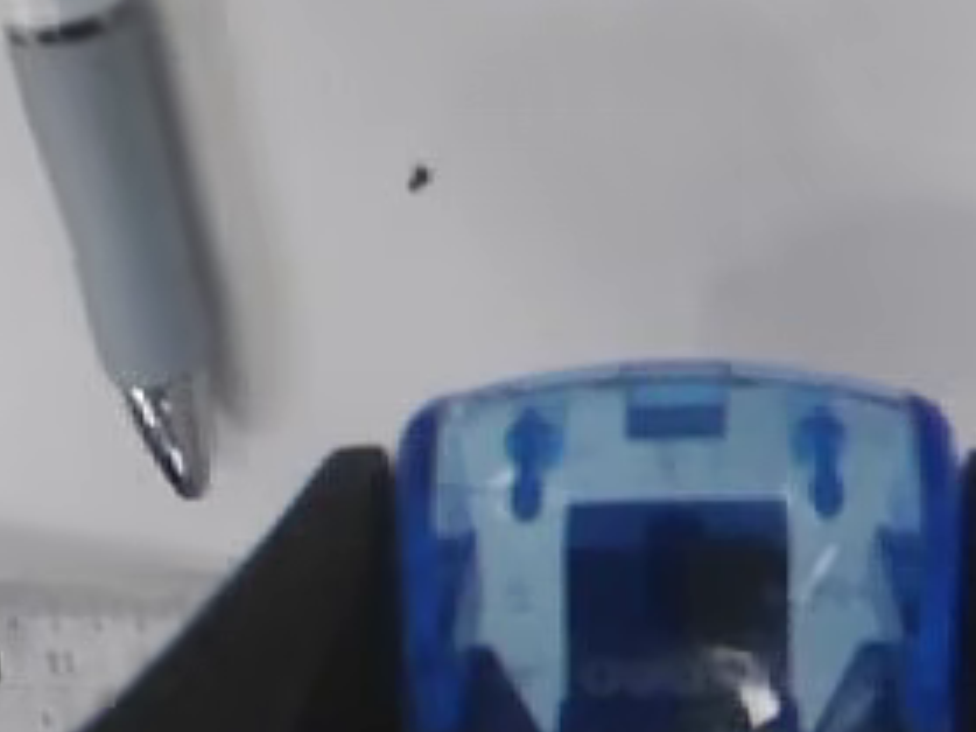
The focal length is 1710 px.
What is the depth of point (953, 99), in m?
0.164
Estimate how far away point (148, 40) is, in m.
0.174
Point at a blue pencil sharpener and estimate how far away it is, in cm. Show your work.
Pixel: (676, 681)
Endpoints: (407, 681), (956, 681)
Size in pixels = 956 - 407 = 549 px
Actual size ≈ 3.3 cm
Depth = focal length × actual size / size in pixels = 1710 × 3.3 / 549 = 10.3 cm
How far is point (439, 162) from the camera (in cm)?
17.5
